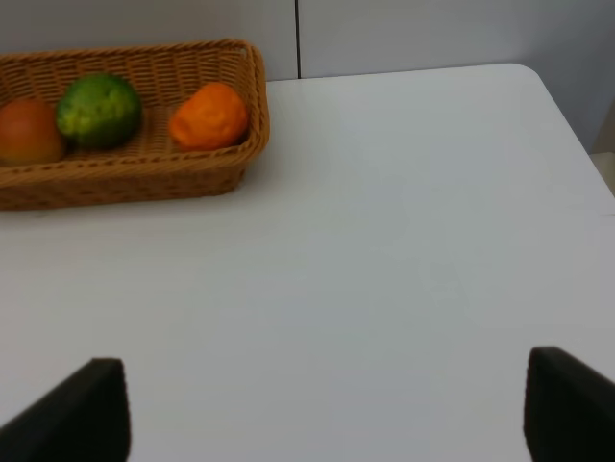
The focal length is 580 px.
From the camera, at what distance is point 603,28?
0.695 m

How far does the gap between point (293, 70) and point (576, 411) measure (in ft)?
2.078

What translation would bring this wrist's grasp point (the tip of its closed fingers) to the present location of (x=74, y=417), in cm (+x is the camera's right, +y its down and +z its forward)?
(-4.5, 0.1, -1.8)

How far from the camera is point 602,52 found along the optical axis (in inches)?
28.31

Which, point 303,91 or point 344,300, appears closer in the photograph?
point 344,300

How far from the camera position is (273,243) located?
20.22 inches

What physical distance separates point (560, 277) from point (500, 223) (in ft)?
0.236

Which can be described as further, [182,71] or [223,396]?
[182,71]

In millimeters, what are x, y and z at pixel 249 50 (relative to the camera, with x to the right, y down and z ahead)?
(-59, -193, 610)

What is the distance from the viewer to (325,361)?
1.406 ft

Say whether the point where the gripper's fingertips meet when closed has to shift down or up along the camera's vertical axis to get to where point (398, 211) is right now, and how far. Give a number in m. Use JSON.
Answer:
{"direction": "up", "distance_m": 0.053}

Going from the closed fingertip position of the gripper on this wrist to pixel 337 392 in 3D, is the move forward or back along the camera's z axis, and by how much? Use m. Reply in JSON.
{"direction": "forward", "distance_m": 0.292}

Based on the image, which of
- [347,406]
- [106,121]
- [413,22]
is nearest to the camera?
[347,406]

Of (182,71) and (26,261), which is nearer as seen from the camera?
(26,261)

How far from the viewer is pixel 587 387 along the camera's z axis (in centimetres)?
10.0

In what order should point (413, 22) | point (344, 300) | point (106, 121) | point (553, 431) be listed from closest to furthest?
1. point (553, 431)
2. point (344, 300)
3. point (106, 121)
4. point (413, 22)

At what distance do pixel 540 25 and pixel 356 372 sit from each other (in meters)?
0.494

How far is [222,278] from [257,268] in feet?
0.100

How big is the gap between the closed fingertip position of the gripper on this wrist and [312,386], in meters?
0.305

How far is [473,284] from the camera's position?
47.6cm

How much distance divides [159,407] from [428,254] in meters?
0.250

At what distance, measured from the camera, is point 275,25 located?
0.647 m

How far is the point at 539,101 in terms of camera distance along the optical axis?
65.5 cm

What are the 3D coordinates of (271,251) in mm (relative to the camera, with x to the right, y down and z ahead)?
(-30, 14, 507)

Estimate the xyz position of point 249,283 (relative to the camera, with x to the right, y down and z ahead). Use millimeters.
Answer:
(-47, 40, 482)

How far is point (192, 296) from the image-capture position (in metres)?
0.474

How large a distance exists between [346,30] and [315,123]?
4.61 inches
